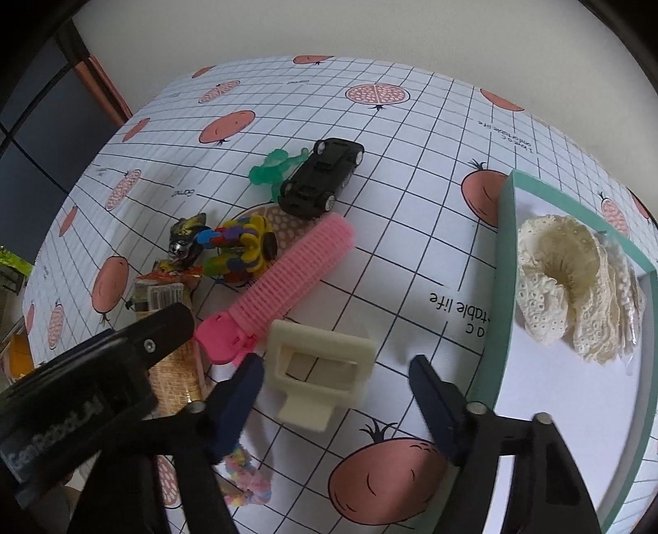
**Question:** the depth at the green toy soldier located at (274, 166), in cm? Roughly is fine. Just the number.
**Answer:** 19

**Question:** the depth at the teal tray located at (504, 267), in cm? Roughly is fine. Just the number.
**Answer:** 13

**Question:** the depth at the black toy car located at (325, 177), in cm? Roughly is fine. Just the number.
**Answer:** 16

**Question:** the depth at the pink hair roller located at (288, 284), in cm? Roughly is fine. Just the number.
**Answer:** 14

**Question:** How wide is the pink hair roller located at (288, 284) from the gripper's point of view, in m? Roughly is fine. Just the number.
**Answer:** 0.03

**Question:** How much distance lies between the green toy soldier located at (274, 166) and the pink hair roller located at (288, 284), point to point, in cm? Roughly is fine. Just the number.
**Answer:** 11

